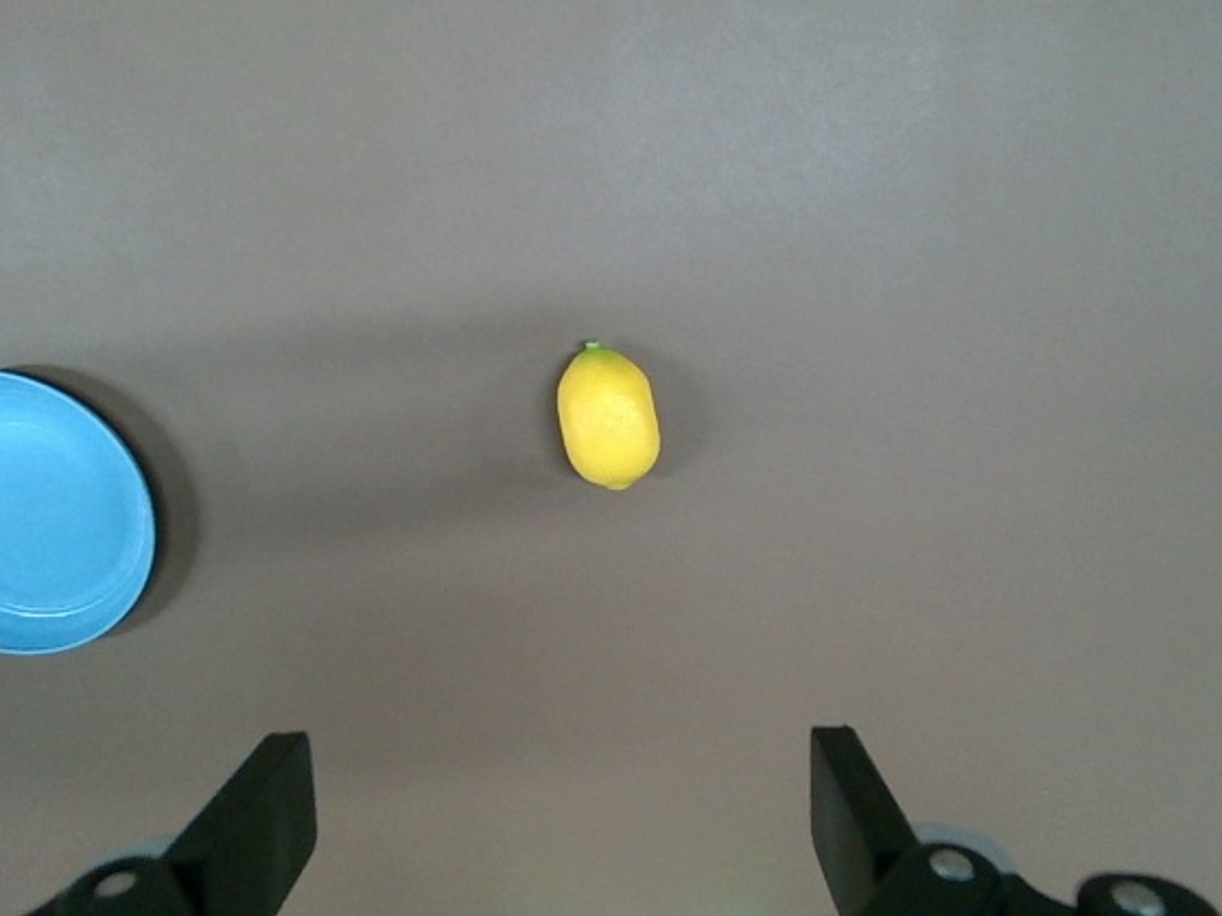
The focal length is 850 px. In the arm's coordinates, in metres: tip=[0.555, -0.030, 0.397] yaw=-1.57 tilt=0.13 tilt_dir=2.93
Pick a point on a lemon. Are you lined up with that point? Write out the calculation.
Lemon: at (606, 412)
Spot straight below the gripper: (610, 393)
Offset right in the picture ~ -0.002 m
Offset up in the picture ~ -0.011 m
Picture right, in the arm's axes = (cos(yaw), sin(yaw)) = (cos(-1.57), sin(-1.57)) = (0.001, -1.000)
Picture up, in the arm's axes = (-sin(yaw), cos(yaw)) = (1.000, 0.001)
Move = offset right * picture right + offset up * picture up = -0.002 * (0.001, -1.000) + (-0.011) * (1.000, 0.001) = (-0.011, 0.002) m
New position = tip + move = (0.555, -0.030) + (-0.011, 0.002) = (0.544, -0.028) m
Length of the move = sqrt((-0.011)**2 + 0.002**2) = 0.011 m
Lined up (within 0.02 m)? 0.011 < 0.02, so yes
